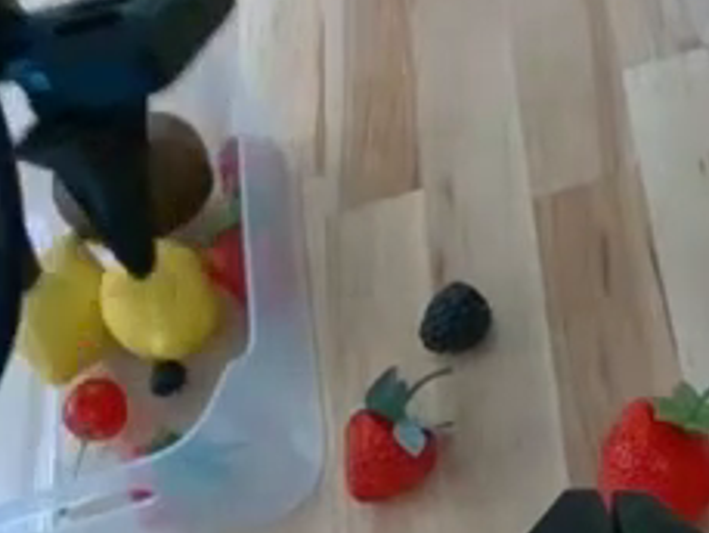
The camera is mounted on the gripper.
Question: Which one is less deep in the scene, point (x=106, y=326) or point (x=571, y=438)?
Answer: Point (x=571, y=438).

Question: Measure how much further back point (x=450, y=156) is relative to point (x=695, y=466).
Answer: Around 0.139 metres.

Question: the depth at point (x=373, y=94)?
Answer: Around 0.453 metres.

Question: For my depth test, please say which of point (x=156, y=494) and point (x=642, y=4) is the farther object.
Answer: Point (x=642, y=4).

